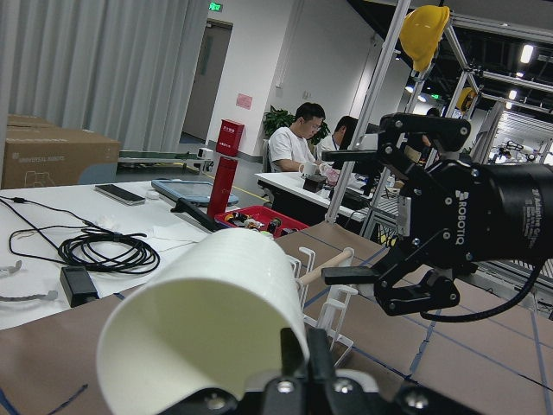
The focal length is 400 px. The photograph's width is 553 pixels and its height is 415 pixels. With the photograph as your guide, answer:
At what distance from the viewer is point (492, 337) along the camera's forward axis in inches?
37.87

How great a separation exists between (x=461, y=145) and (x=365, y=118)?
112.2cm

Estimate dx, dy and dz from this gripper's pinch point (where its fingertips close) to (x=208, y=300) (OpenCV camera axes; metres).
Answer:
(-0.049, -0.010, 0.047)

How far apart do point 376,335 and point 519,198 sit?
608 millimetres

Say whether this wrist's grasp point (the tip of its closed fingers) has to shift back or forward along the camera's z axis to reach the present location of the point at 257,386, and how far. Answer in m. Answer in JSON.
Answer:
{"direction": "back", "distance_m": 0.039}

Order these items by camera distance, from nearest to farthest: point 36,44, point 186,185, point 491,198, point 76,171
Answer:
point 491,198 < point 186,185 < point 76,171 < point 36,44

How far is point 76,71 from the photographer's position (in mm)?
3521

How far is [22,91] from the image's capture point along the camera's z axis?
321.0cm

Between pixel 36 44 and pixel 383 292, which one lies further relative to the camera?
pixel 36 44

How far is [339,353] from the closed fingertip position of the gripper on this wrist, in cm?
60.4

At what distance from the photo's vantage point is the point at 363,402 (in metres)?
0.107

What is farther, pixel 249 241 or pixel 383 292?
pixel 383 292

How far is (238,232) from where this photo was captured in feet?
0.663

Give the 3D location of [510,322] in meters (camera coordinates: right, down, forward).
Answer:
(0.626, 0.308, 1.081)

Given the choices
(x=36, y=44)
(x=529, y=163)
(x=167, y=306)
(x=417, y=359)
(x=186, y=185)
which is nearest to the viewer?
(x=167, y=306)

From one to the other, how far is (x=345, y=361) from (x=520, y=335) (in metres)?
0.601

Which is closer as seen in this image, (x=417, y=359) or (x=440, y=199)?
(x=440, y=199)

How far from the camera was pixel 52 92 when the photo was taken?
342.0cm

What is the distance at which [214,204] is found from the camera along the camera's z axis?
138.8 centimetres

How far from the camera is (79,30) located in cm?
340.8

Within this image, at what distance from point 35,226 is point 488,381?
1.083 m

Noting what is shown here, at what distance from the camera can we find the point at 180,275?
14.8 cm

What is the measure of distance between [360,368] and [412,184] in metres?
0.514

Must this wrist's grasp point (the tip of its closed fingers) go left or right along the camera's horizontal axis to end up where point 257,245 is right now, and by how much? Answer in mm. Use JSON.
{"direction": "left", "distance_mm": 22}

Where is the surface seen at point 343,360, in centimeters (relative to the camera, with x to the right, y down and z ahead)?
(11.4, 26.6, 70.4)

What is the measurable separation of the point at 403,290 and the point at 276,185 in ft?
6.588

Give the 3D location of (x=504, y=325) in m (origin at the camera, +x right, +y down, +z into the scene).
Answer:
(0.596, 0.308, 1.057)
